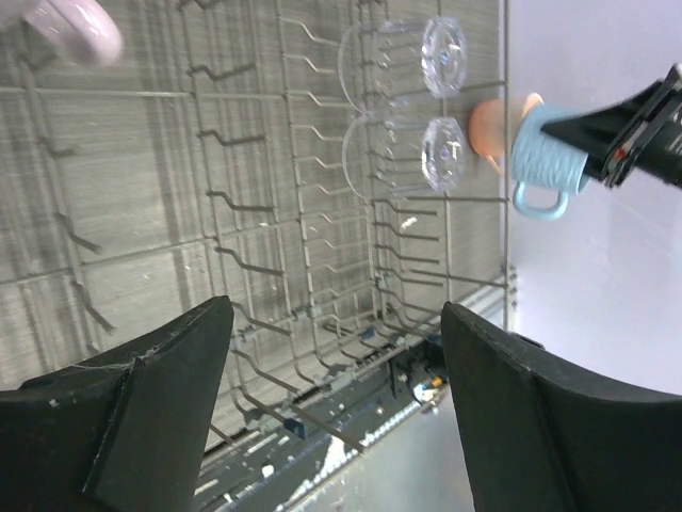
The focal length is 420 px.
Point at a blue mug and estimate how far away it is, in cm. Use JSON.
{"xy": [546, 162], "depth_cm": 48.9}
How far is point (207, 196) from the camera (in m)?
0.359
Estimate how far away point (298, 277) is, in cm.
44.0
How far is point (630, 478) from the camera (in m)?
0.058
